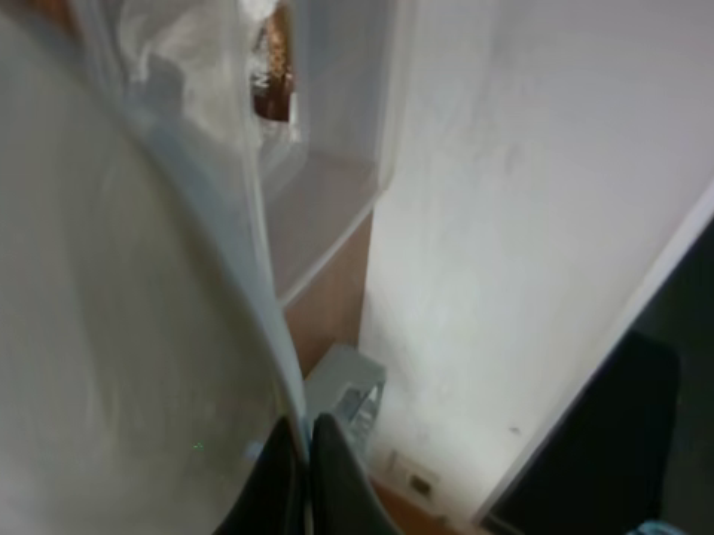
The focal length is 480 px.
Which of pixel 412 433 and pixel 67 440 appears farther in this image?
pixel 412 433

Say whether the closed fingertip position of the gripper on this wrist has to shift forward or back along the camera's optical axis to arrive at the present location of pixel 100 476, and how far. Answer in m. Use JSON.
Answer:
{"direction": "forward", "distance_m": 0.031}

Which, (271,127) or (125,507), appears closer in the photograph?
(125,507)

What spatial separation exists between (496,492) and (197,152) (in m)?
0.924

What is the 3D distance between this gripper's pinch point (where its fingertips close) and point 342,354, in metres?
0.749

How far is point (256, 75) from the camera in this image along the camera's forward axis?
327 millimetres

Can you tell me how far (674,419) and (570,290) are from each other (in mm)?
223

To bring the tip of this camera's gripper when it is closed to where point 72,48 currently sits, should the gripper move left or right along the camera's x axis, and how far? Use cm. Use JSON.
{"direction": "left", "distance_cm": 12.8}

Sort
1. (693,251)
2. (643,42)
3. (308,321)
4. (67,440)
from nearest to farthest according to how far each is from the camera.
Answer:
(67,440) < (643,42) < (693,251) < (308,321)

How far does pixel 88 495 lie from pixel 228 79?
0.852 ft

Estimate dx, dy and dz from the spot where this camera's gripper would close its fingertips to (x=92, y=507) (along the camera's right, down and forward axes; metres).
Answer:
(-0.063, 0.033, 0.032)

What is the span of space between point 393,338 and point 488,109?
1.443 feet

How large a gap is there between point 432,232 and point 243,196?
0.400 meters

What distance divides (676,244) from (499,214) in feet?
0.635

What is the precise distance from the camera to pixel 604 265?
2.031 feet

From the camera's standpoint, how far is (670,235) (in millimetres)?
566

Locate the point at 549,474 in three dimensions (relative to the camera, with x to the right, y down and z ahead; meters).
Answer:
(0.325, 0.353, 0.848)

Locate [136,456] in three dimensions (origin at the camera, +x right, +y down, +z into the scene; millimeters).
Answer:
(-59, 51, 124)

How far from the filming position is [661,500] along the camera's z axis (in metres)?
0.756

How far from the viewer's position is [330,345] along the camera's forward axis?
0.799m

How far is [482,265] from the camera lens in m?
0.705

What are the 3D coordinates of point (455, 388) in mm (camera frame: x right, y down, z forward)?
(174, 216, 878)

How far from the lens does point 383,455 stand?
1.132 metres

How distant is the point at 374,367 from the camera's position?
830 mm

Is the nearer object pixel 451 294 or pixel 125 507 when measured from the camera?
pixel 125 507

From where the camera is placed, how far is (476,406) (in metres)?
0.883

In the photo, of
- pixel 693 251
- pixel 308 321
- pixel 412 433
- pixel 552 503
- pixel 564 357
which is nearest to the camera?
pixel 693 251
